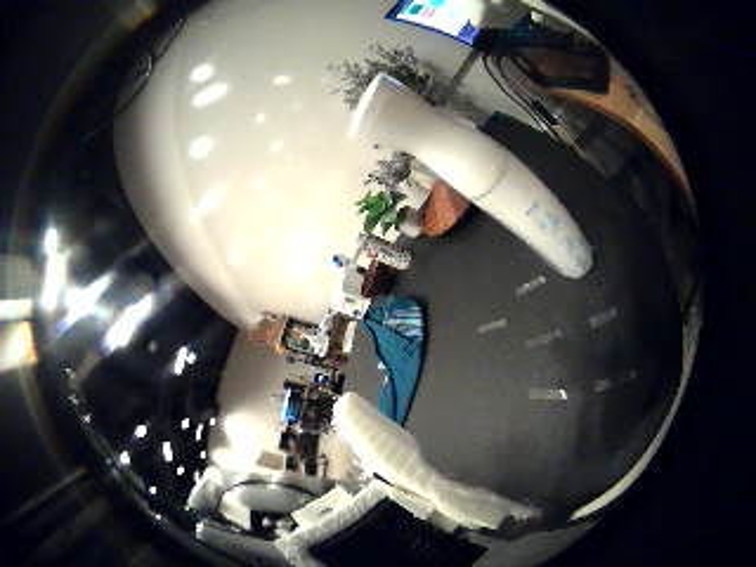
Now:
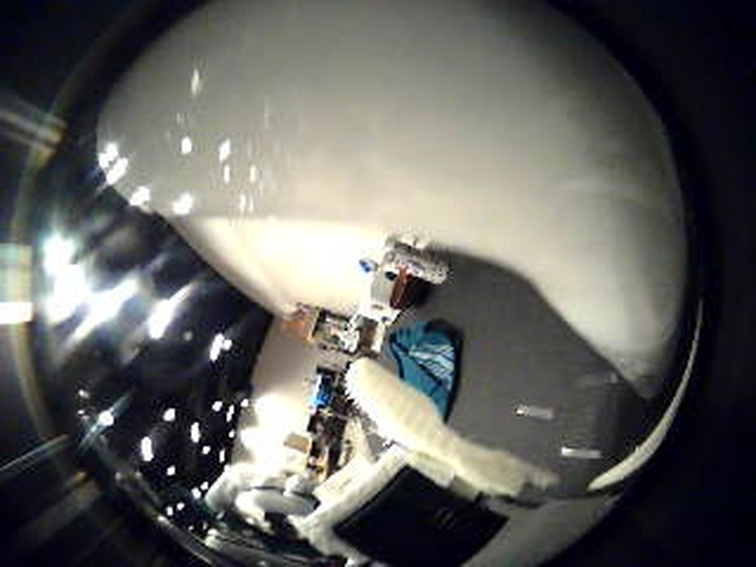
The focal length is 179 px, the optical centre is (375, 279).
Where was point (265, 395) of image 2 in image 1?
[232, 414]
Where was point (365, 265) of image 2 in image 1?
[337, 261]
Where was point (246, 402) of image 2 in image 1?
[214, 421]
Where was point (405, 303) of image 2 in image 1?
[374, 292]
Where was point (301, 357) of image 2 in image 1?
[267, 373]
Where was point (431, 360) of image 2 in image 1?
[403, 323]
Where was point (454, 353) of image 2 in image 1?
[422, 314]
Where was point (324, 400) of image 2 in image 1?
[295, 415]
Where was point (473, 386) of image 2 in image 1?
[440, 331]
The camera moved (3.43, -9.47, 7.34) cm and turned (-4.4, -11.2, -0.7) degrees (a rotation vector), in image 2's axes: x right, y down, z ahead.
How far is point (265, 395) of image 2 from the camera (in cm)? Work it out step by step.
Same point in image 1: (232, 414)
Lens distortion: too large to triangulate
Depth by eye ≈ 454.1 cm
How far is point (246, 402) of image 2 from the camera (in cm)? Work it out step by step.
Same point in image 1: (214, 421)
Lens distortion: too large to triangulate
Depth by eye ≈ 428.1 cm
